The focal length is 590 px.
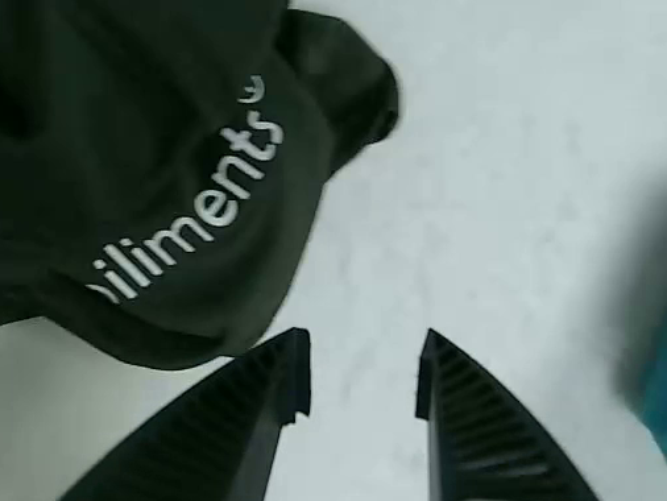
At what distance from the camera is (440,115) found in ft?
0.795

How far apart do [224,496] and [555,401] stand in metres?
0.191

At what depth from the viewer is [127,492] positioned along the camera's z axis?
0.280ft

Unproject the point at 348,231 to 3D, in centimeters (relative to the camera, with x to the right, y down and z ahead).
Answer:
(0.6, -0.8, 23.9)

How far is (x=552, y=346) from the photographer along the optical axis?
242mm

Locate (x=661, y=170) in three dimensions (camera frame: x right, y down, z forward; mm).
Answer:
(136, -33, 247)

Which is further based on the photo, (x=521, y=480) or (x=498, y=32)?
(x=498, y=32)

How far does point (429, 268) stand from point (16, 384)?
167 millimetres

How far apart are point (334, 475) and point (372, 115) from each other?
14.4 cm

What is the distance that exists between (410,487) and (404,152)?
0.444 ft

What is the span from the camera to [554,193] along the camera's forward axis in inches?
9.61

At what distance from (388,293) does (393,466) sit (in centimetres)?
7.0

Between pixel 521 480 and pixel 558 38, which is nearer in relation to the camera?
pixel 521 480

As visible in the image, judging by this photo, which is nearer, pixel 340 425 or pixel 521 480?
pixel 521 480

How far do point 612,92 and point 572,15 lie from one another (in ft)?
0.118

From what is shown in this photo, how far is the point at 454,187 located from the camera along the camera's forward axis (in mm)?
242

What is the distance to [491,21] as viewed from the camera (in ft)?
0.803

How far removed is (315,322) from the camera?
0.237 m

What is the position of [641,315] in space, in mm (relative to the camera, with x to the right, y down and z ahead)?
(127, 27, 244)

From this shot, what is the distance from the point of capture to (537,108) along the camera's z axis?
0.245 metres

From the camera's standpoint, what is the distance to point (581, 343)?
0.243m
